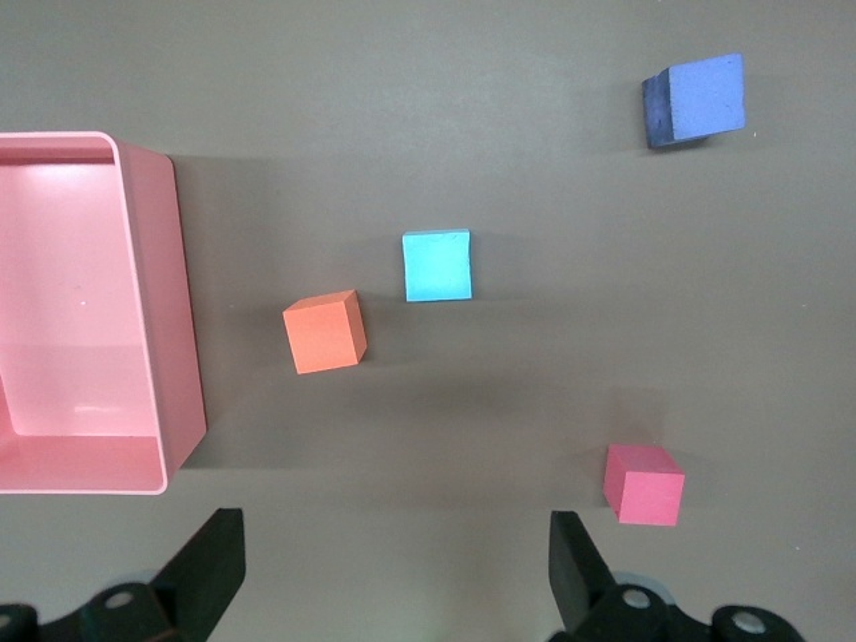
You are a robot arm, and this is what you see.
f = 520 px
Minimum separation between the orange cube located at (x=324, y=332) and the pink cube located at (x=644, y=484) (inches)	10.9
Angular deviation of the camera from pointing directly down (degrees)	14
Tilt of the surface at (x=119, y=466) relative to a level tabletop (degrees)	89
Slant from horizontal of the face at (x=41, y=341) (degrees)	1
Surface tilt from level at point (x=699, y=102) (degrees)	2
